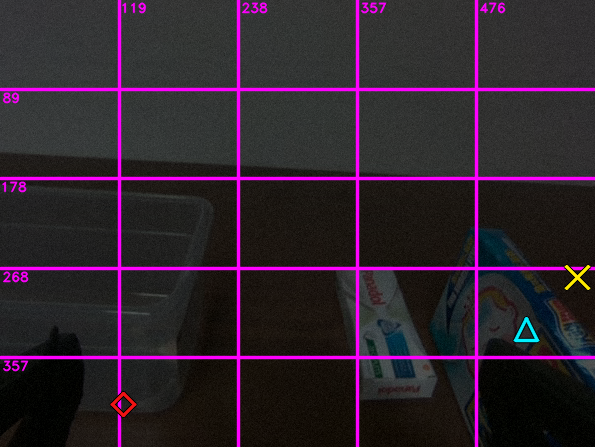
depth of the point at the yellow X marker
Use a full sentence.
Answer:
The distance from the camera to the point at the yellow X marker is 16.9 inches.
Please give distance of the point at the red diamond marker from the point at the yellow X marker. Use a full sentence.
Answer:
A string stretched from the point at the red diamond marker to the point at the yellow X marker would measure 17.6 inches.
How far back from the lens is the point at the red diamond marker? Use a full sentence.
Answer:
From the viewpoint of this photo, the point at the red diamond marker is 9.9 inches away.
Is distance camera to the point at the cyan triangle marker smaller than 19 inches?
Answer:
yes
